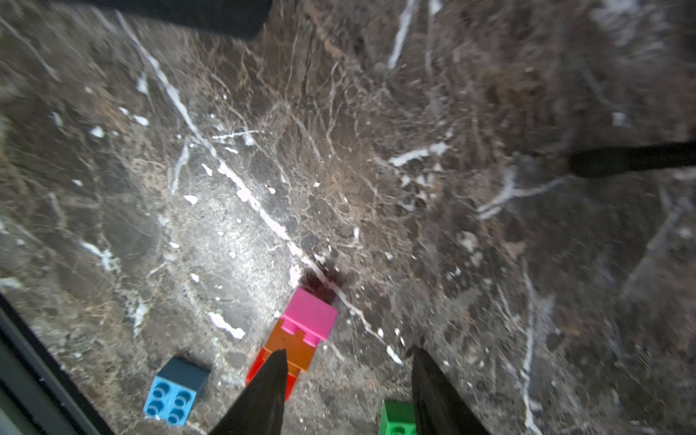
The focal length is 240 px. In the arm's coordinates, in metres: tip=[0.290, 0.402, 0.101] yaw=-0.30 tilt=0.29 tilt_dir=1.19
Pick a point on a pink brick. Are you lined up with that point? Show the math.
Pink brick: pixel (310, 314)
Spot straight below the gripper: (343, 273)
Offset right in the image ≈ -0.022 m
Offset up in the image ≈ -0.014 m
Image right, in the arm's axes = (cos(yaw), sin(yaw)) = (cos(-0.30), sin(-0.30)) = (0.955, -0.296)
Image up, in the arm's axes = (-sin(yaw), cos(yaw)) = (0.296, 0.955)
Move = offset right * image right + offset up * image up = -0.022 * (0.955, -0.296) + (-0.014) * (0.296, 0.955) = (-0.025, -0.007) m
Goal = tip + move = (0.290, 0.402) + (-0.025, -0.007) = (0.265, 0.395) m
Distance to move = sqrt((-0.025)^2 + (-0.007)^2) = 0.026 m
Lined up (within 0.02 m)? 0.026 >= 0.02, so no
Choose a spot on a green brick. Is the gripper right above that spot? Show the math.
Green brick: pixel (404, 422)
Spot straight below the gripper: (343, 273)
Offset right in the image ≈ 0.049 m
Offset up in the image ≈ -0.110 m
Image right, in the arm's axes = (cos(yaw), sin(yaw)) = (cos(-0.30), sin(-0.30)) = (0.955, -0.296)
Image up, in the arm's axes = (-sin(yaw), cos(yaw)) = (0.296, 0.955)
Move = offset right * image right + offset up * image up = 0.049 * (0.955, -0.296) + (-0.110) * (0.296, 0.955) = (0.014, -0.120) m
Goal = tip + move = (0.290, 0.402) + (0.014, -0.120) = (0.304, 0.282) m
Distance to move = sqrt(0.014^2 + (-0.120)^2) = 0.121 m
Lined up (within 0.02 m)? 0.121 >= 0.02, so no
